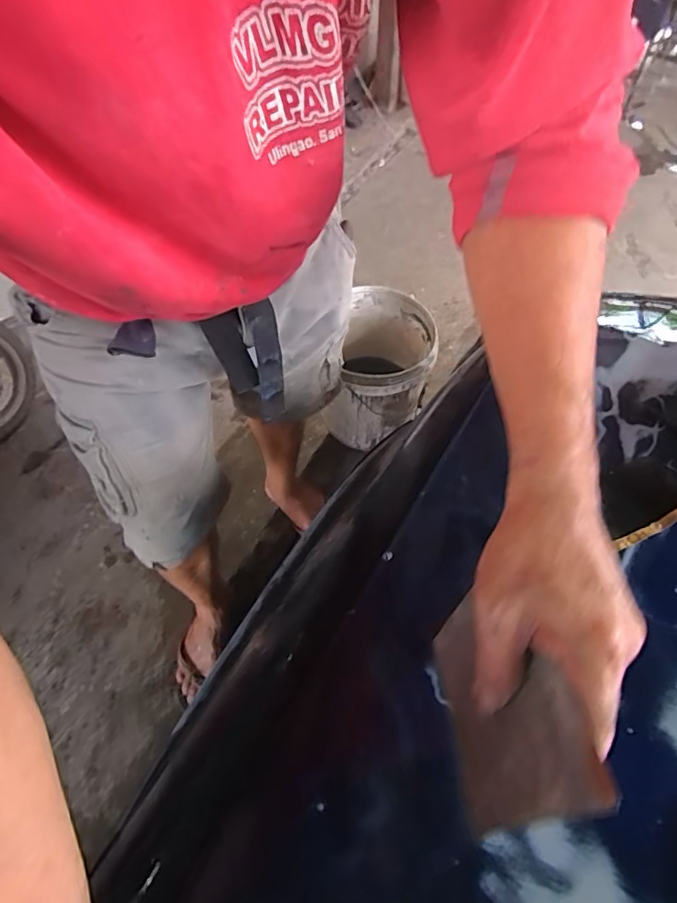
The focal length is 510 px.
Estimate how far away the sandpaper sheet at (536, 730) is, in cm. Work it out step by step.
Endpoints: (468, 593), (518, 827)
True span: about 13.3 cm
Span in pixels = sqrt((518 - 468)^2 + (827 - 593)^2) = 239 px
Distance from the camera = focal length * true span / span in pixels = 510 * 13.3 / 239 = 28.4 cm
